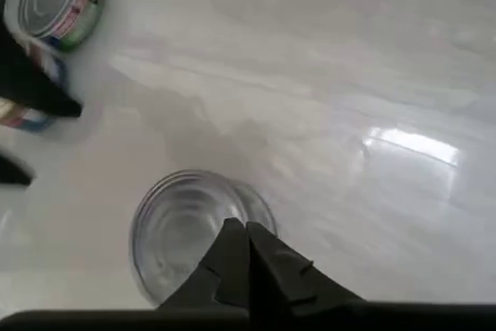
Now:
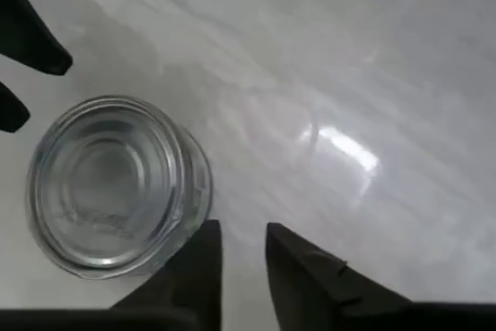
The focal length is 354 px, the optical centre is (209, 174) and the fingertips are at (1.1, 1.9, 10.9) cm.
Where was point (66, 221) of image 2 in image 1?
[166, 277]
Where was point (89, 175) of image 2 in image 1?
[176, 238]
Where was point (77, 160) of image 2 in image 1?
[164, 228]
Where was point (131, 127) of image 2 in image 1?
[200, 193]
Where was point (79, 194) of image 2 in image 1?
[171, 255]
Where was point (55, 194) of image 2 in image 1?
[153, 259]
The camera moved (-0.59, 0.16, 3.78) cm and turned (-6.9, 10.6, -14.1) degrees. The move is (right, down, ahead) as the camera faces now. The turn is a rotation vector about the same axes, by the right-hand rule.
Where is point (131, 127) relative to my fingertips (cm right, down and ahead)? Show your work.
Match in image 1: (200, 193)
Lens distortion: small
Corrected for the turn = (200, 193) rotated by (6.9, -10.6, 14.1) degrees = (135, 140)
Disparity in y = 140 − 127 = 13 px
Pixels from centre = 140 − 174 = -34 px
Depth = (focal length × move down − pixels from centre × move ahead) / disparity = (354 × 0.16 − (-34) × 3.78) / 13 = (56.64 − (-128.52)) / 13 = 185.16 / 13 = 14.2 cm
Right of the camera = (x − centre x) × depth / focal length = (131 − 209) × 14.2 / 354 = -3.1 cm
Down from the camera = (y − centre y) × depth / focal length = (127 − 174) × 14.2 / 354 = -1.9 cm
Offset = (right, down, depth) − fingertips = (-3.1, -1.9, 14.2) − (1.1, 1.9, 10.9) = (-4.2, -3.8, 3.3) cm
Between the fingers? no
